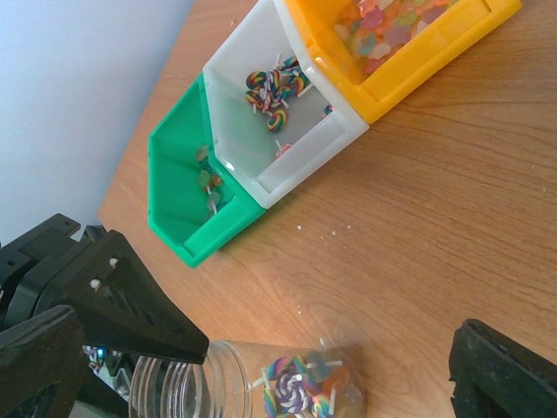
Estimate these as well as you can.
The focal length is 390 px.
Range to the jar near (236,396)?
Depth: 19.4 cm.
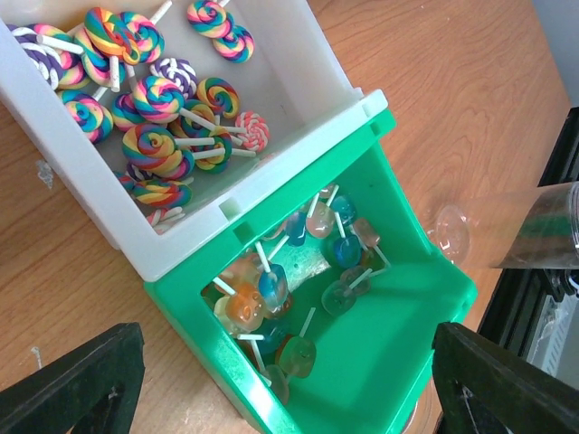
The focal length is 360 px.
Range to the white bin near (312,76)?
Depth: 22.1 cm.
